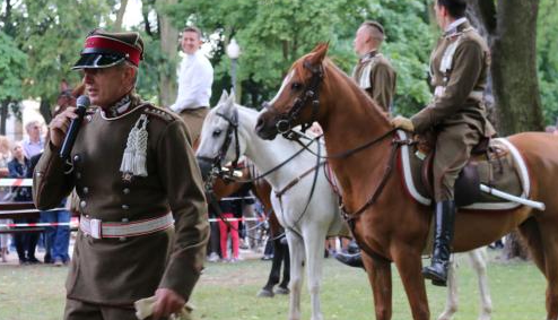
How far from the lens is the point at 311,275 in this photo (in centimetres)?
1128

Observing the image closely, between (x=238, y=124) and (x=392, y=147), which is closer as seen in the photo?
(x=392, y=147)

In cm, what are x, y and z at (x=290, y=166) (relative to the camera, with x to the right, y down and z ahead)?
(12, 7, 1232)

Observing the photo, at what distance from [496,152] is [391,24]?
2750 centimetres

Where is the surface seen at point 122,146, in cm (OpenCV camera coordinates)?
(-74, -6, 552)

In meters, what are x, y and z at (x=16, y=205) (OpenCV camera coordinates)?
(-4.45, 0.77, 19.71)

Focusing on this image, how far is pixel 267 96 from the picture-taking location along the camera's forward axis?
145 feet

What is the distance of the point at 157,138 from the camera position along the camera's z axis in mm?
5479

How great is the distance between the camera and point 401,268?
8983 mm

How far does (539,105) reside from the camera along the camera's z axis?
19.1 m

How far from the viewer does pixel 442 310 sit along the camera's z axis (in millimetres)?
13246

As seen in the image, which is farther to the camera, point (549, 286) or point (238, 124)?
point (238, 124)

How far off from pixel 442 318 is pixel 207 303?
3.19 m

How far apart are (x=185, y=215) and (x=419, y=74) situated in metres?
32.8

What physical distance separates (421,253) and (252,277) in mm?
8079

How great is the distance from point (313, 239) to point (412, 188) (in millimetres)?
2536

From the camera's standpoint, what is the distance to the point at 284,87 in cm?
960

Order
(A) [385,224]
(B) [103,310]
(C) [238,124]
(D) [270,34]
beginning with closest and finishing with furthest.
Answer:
(B) [103,310]
(A) [385,224]
(C) [238,124]
(D) [270,34]

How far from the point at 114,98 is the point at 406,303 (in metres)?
8.69

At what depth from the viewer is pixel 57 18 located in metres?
35.2

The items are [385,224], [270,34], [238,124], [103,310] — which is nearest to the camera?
[103,310]

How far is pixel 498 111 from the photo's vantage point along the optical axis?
755 inches
